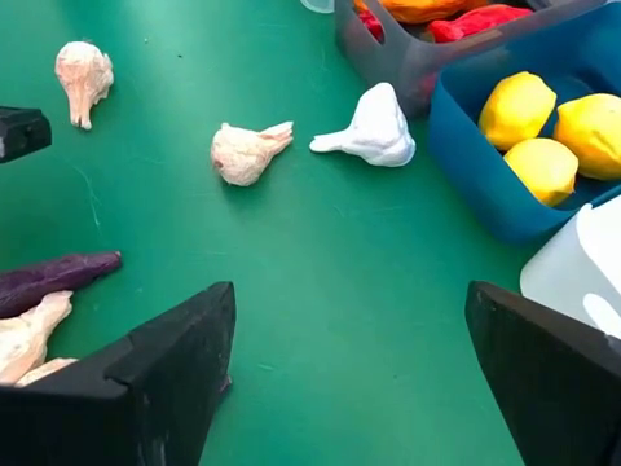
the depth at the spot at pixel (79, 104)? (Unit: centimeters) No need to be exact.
33 cm

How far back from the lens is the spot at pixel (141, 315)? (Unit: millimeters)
272 mm

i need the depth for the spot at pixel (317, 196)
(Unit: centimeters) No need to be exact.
32 cm

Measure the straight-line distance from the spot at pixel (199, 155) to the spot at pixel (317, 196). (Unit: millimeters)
98 mm

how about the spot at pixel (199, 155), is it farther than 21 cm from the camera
yes

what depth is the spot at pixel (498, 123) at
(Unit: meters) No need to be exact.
0.31 m

